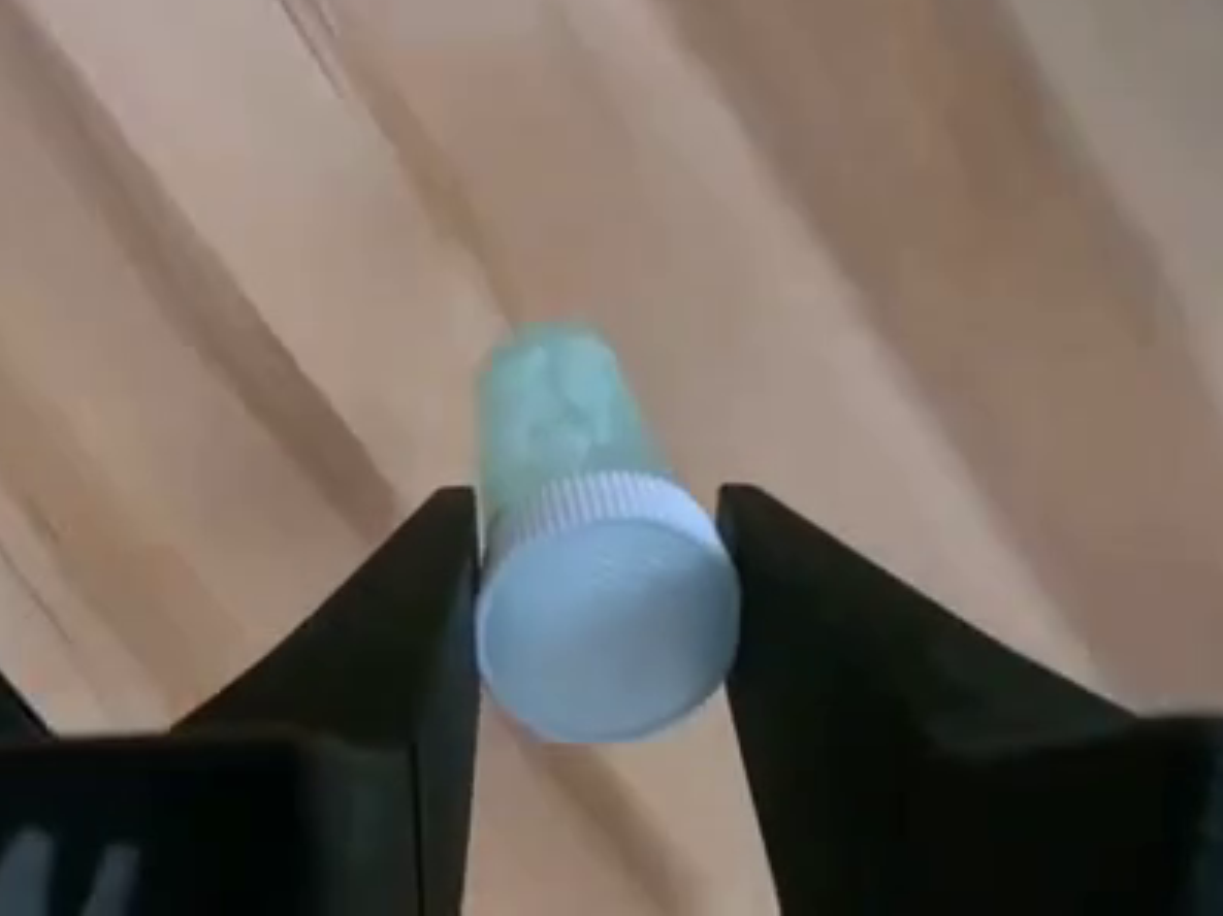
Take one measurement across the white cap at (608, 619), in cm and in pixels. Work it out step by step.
True span: about 2.5 cm
Edges: (608, 471), (608, 741)
Apparent span = 741 - 471 = 270 px
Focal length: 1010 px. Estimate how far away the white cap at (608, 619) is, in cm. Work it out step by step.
Distance from the camera = focal length * true span / apparent span = 1010 * 2.5 / 270 = 9.4 cm
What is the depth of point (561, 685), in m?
0.089
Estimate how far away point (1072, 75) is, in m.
0.162
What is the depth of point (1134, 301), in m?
0.169
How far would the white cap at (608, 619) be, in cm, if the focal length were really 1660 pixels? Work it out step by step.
Distance from the camera = focal length * true span / apparent span = 1660 * 2.5 / 270 = 15.4 cm
